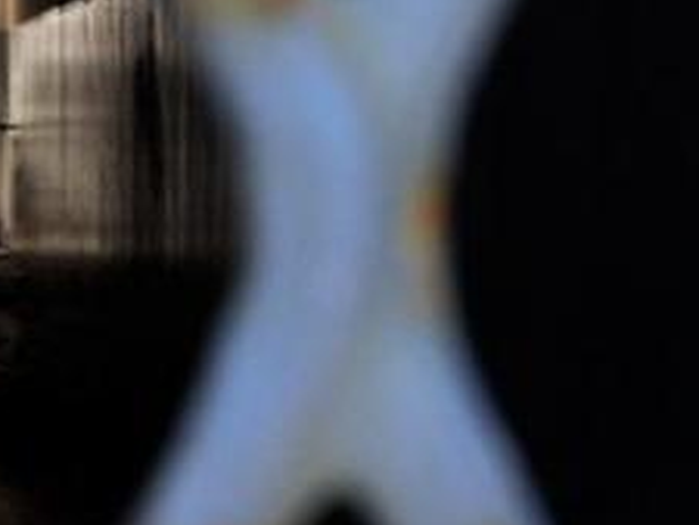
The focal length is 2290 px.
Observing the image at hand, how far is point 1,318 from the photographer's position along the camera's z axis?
11.5 m

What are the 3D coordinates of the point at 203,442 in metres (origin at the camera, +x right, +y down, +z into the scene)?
(-0.04, 0.05, 0.64)

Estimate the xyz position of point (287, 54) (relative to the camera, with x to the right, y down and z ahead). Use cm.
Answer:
(-2, -6, 64)

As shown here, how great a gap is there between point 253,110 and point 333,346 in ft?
0.23

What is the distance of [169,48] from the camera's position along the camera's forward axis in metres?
6.26

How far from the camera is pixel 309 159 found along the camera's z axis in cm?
64

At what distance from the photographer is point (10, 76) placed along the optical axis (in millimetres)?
14898

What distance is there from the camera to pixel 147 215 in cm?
691

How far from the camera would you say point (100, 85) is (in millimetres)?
8108

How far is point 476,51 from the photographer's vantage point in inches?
26.5

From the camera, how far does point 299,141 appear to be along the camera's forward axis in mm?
639

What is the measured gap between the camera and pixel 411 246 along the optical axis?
65cm

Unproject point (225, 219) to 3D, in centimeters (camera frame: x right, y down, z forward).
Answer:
(-30, -11, 553)
